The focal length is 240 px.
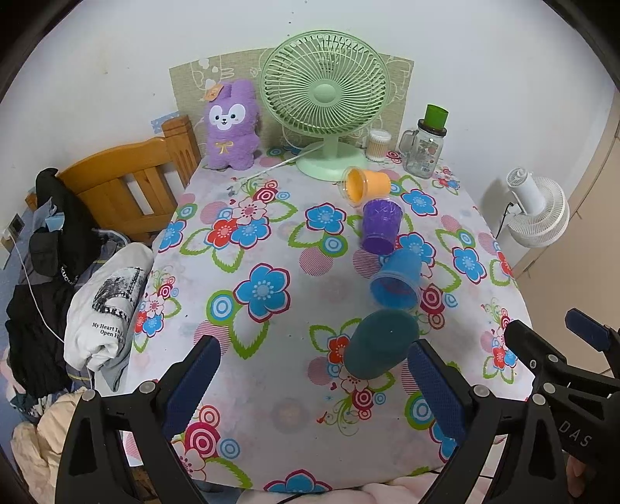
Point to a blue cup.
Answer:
(397, 279)

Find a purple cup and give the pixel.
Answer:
(382, 225)

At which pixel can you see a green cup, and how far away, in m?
(436,116), 0.396 m

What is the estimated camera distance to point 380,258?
387 millimetres

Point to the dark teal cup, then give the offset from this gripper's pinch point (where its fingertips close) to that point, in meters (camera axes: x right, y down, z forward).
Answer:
(382, 343), offset (0.063, 0.031, 0.069)

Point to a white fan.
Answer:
(537, 211)

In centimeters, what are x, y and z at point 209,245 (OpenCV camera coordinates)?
(-18.4, -4.3, 39.9)

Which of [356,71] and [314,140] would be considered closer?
[356,71]

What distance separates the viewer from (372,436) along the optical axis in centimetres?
23.7

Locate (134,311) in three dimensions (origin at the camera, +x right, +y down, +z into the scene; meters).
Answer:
(-0.426, 0.101, 0.449)

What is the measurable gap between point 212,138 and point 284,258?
35.6cm

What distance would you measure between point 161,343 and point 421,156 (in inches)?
25.48

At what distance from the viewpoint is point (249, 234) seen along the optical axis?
1.352 ft

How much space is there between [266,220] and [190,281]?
177 mm

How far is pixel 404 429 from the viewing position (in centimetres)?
23.8

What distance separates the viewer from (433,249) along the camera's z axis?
1.314 feet

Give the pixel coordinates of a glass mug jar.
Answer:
(424,149)

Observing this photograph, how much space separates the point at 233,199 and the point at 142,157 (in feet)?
1.215

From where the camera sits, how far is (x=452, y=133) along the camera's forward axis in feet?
1.784

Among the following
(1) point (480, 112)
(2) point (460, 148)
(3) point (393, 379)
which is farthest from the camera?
(2) point (460, 148)

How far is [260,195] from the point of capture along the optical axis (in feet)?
1.554

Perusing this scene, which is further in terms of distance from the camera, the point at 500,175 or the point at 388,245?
the point at 500,175

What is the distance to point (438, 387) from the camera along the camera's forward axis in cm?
7.6
